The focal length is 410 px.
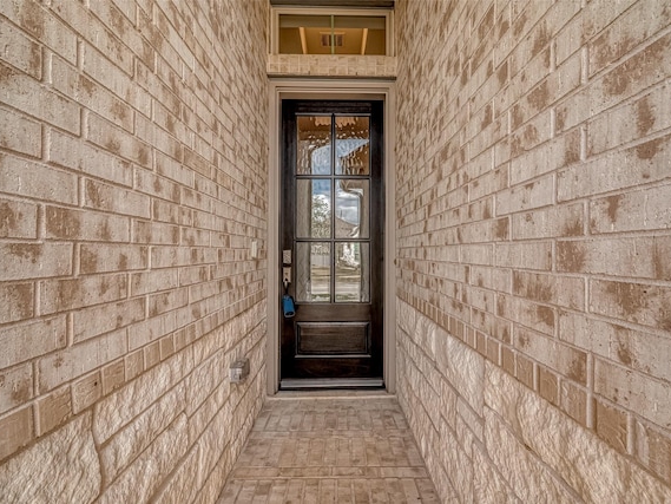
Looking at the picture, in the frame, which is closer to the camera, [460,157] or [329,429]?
[460,157]

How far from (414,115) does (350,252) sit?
1.30m

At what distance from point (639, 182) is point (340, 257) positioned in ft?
9.08

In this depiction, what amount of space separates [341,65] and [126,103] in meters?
2.35

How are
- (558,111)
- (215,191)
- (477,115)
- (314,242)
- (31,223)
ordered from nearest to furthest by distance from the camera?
(31,223)
(558,111)
(477,115)
(215,191)
(314,242)

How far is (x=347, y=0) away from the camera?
3.12 m

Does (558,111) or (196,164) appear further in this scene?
(196,164)

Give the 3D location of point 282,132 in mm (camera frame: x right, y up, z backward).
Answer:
(-423, 955, -3319)

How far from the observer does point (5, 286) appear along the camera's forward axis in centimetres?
69

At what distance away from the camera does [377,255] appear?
3358 millimetres

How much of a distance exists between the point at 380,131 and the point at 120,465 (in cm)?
291

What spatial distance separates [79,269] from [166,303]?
43 cm

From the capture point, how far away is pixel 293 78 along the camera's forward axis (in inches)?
123

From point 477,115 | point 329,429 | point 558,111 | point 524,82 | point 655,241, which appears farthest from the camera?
point 329,429

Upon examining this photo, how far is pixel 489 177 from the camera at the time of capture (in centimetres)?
126

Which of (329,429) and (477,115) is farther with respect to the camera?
(329,429)

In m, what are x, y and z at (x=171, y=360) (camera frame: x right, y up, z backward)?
(-0.52, -0.34, -1.32)

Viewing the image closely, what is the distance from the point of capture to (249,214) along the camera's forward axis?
2.48 m

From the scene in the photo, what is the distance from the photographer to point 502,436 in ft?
3.81

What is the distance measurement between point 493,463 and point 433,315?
0.79m

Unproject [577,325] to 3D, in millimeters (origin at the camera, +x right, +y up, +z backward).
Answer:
(487, -147, -816)

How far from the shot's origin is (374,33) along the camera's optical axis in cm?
323

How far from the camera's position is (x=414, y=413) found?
240cm
